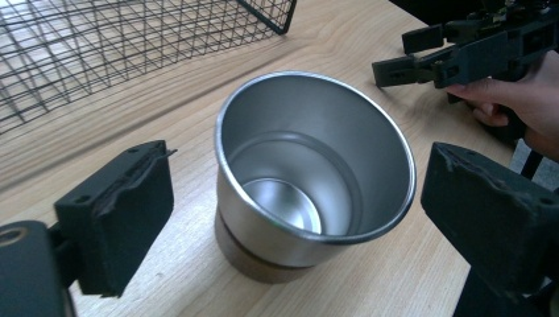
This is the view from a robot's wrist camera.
Distance of the point at (x=240, y=192) from the lens?
8.8 centimetres.
does the point at (x=343, y=119) sit further than 30 centimetres away from the lens
True or false?
False.
From where this photo was taken, how far away is the point at (x=99, y=285)?
6.6 centimetres.
How far is the point at (x=414, y=41) located from the point at (x=480, y=65)?
11.7 centimetres.
Give the depth of the point at (x=480, y=65) relative to the camera.
21.7 centimetres.
Which of the two, the point at (x=414, y=41) or the point at (x=195, y=219), is further from the camera?
The point at (x=414, y=41).
Depth estimate for the point at (x=24, y=218), please.
14.8 centimetres.
